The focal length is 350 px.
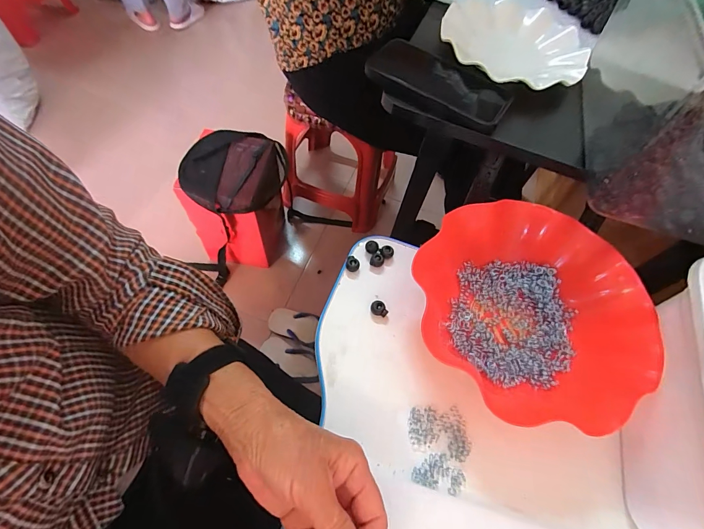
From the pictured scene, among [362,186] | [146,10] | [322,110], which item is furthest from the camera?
[146,10]

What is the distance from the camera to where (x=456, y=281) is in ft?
1.292

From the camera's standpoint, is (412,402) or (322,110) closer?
(412,402)

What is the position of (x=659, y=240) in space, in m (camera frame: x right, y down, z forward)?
(0.410, -0.032, 0.464)

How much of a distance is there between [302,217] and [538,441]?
1.008m

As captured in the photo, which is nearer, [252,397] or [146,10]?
[252,397]

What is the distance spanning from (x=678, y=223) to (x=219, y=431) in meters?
0.442

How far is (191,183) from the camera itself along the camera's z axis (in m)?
0.829

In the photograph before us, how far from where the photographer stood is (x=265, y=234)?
1151mm

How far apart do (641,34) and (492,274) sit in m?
0.420

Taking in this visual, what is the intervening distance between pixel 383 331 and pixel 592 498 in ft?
0.776

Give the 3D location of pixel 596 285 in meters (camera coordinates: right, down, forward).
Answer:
(0.261, 0.022, 0.372)

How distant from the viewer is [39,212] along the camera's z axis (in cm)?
22.6

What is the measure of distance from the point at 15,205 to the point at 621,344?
48.7cm

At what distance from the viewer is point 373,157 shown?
37.98 inches

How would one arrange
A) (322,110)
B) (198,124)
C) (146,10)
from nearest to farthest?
(322,110) < (146,10) < (198,124)

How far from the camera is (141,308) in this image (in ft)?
0.972

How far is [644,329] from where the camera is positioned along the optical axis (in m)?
0.325

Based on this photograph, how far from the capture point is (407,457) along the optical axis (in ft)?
1.017

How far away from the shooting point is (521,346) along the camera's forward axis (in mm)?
362

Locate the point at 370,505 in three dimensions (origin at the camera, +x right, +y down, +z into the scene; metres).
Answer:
(0.013, 0.170, 0.246)

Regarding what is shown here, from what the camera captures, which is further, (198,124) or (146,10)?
(198,124)

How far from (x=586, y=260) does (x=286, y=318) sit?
802mm
